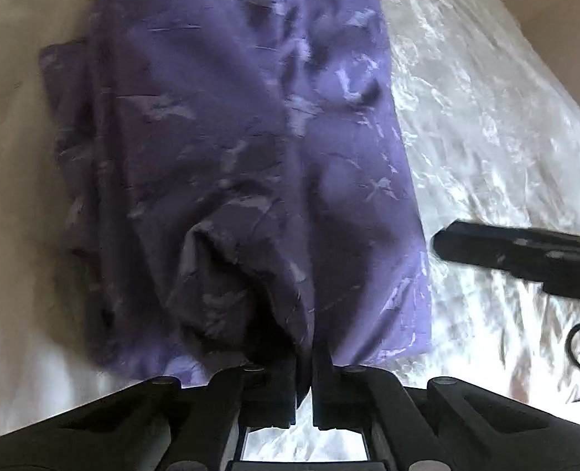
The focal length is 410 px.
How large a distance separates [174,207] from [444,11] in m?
0.68

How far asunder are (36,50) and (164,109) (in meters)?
0.11

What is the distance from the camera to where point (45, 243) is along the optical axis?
15.9 cm

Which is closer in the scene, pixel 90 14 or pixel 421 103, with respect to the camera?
pixel 90 14

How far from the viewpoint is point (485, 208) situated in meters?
0.40

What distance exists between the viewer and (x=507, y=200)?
0.44 metres

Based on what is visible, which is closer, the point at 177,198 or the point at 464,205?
the point at 177,198

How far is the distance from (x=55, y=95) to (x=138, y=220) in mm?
102

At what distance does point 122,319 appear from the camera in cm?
14.2

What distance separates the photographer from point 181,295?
0.429 ft

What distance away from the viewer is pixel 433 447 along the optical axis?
0.06 m

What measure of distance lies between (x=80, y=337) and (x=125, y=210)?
0.192ft

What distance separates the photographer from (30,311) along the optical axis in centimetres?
14.5

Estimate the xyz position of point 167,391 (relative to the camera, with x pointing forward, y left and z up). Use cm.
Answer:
(8.9, 2.9, -3.6)

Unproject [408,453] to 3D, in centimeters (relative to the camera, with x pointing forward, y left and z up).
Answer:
(6.3, -2.1, -3.8)

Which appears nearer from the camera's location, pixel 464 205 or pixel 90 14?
pixel 90 14

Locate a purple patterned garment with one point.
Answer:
(244,151)

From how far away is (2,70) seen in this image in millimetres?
165
